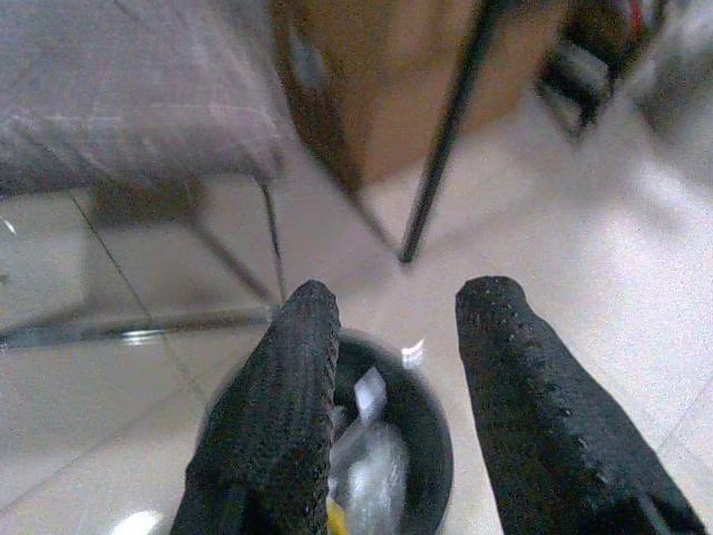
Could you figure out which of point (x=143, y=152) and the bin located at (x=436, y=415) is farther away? the bin located at (x=436, y=415)
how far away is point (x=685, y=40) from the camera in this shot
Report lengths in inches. 36.1 inches
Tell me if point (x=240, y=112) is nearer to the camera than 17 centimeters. no
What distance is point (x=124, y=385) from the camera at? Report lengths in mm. 637 millimeters
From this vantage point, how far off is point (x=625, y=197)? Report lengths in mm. 902 millimeters
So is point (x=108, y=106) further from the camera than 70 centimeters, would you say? no
